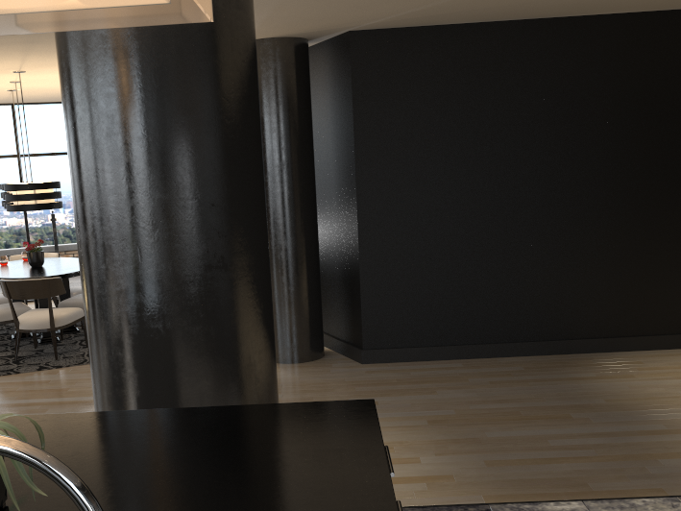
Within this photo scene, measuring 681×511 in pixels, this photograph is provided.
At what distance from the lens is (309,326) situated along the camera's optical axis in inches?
291

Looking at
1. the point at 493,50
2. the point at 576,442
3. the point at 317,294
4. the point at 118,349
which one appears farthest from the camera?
the point at 317,294

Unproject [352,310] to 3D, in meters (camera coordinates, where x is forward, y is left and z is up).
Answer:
(7.39, -0.10, -0.48)

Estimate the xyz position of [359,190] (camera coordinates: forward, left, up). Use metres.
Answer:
(7.09, -0.15, 0.53)

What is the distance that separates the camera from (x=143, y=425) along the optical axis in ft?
7.17

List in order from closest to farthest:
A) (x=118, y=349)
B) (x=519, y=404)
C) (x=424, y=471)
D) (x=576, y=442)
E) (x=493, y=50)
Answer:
(x=118, y=349)
(x=424, y=471)
(x=576, y=442)
(x=519, y=404)
(x=493, y=50)

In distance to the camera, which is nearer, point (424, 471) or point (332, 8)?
point (424, 471)

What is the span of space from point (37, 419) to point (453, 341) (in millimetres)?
5285

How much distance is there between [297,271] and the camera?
729cm

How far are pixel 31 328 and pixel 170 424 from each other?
6188 mm

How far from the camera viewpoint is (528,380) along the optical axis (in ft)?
21.2

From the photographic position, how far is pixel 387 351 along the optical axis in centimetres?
722

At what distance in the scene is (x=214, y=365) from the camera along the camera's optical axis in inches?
134

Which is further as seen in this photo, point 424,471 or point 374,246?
point 374,246

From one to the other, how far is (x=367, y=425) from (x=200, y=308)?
141 centimetres

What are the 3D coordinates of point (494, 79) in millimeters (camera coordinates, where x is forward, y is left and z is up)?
(7020, -1224, 1401)

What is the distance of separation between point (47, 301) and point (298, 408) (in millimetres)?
7003

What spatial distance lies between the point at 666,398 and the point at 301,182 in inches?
131

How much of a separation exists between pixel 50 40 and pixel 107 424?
4.98 metres

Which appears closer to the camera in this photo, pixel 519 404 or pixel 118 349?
pixel 118 349

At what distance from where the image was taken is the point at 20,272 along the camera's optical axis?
8693 mm

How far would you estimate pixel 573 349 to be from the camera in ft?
23.8

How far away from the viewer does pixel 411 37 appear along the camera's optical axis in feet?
22.9
